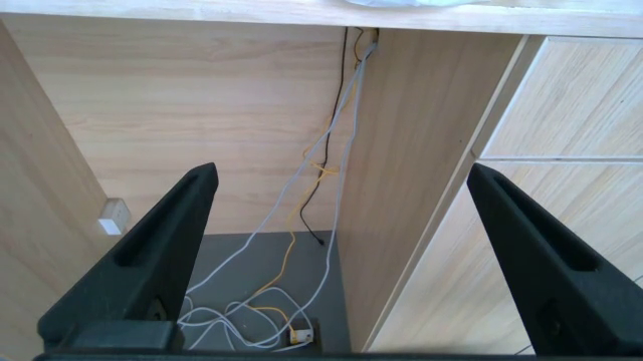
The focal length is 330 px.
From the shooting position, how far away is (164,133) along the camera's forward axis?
84.3 cm

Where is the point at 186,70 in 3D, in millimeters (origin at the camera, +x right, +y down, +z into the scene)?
(-288, -264, 723)

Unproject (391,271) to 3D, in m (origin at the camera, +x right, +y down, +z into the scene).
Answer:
(0.132, 0.145, 0.598)

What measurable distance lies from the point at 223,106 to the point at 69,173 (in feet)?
1.35

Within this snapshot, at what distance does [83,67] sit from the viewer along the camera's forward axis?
702mm

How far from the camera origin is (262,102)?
0.79m

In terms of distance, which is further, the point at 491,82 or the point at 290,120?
the point at 290,120

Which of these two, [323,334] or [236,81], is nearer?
[236,81]

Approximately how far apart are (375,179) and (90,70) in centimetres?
64.9

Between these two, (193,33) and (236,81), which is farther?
(236,81)

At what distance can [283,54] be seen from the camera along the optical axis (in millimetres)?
711

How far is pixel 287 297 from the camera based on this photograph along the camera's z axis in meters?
1.03

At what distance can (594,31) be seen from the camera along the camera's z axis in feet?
0.86

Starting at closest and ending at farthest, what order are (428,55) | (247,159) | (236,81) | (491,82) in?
(491,82) → (428,55) → (236,81) → (247,159)

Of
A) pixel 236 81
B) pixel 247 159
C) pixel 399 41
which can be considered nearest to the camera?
pixel 399 41

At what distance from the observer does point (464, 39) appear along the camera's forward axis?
35.4cm

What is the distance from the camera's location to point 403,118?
52.9 cm

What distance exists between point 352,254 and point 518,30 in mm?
740

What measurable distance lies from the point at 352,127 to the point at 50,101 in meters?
0.70

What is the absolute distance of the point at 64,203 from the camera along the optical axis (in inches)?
31.39

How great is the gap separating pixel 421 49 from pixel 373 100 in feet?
0.73

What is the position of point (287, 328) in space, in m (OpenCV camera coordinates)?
(-0.089, 0.405, 0.980)

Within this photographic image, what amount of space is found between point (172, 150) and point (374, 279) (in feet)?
2.01
